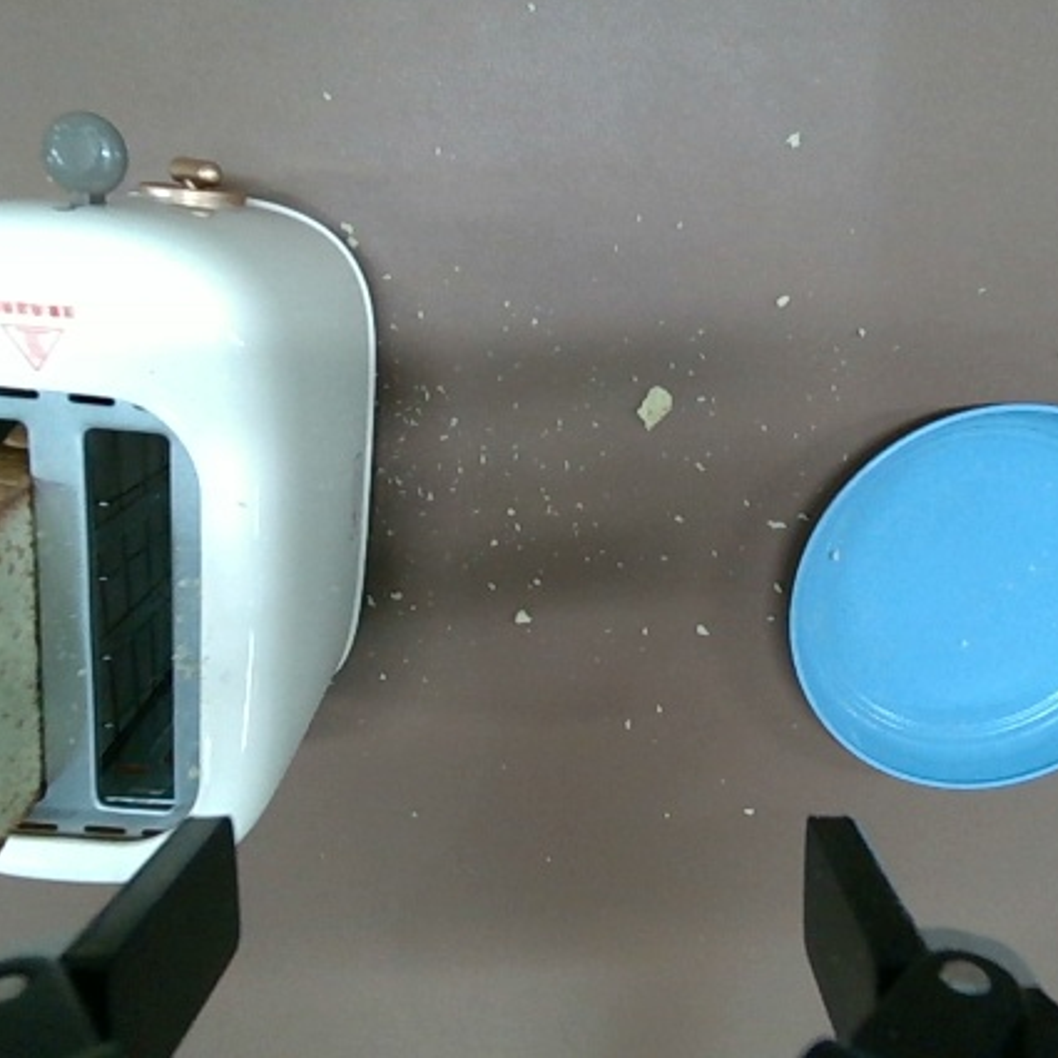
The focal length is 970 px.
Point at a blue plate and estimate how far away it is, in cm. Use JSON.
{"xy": [994, 591], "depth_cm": 47.6}
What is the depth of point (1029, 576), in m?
0.475
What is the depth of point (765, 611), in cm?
48.0
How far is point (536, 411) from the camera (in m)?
0.447
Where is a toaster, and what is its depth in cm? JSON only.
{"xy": [170, 334], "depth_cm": 27.2}
